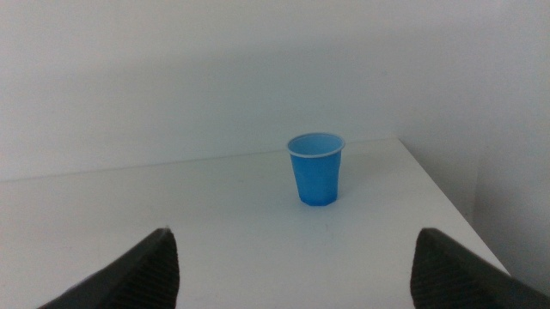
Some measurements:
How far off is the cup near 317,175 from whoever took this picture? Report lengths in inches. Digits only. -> 17.9
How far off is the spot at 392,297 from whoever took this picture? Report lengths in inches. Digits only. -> 13.3
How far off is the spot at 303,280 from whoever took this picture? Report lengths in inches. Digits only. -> 14.5
